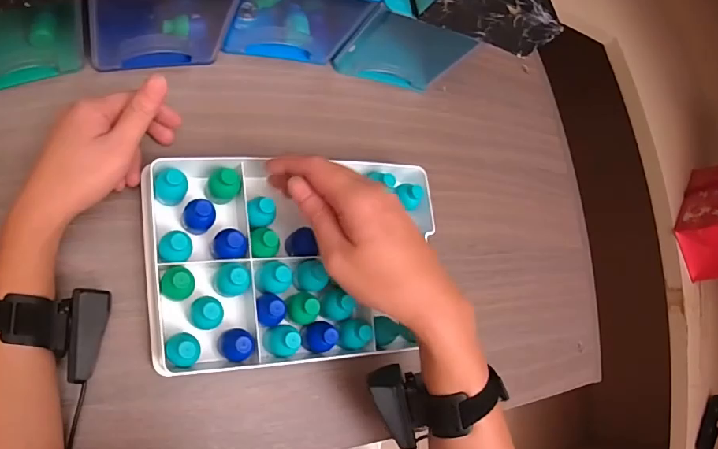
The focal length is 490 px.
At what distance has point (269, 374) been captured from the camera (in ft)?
1.266

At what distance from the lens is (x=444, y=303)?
328 millimetres

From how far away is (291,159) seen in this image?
1.158ft

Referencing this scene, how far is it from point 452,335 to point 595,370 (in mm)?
408

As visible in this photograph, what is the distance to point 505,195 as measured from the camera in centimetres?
56.8

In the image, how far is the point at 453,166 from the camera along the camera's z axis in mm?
537

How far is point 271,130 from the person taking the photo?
1.458 feet

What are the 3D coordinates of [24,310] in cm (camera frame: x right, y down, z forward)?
(-22.1, 5.2, 26.4)

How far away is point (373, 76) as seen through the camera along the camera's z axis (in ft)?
1.663

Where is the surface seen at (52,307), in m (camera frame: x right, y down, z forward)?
(-0.214, 0.054, 0.287)

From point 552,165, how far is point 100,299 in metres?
0.573

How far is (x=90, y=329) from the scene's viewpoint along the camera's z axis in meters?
0.300

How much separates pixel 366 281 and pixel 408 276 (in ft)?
0.095

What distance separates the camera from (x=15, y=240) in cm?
27.2

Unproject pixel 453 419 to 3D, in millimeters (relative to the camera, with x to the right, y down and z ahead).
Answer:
(74, 136, 328)

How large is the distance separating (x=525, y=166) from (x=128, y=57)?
474 mm
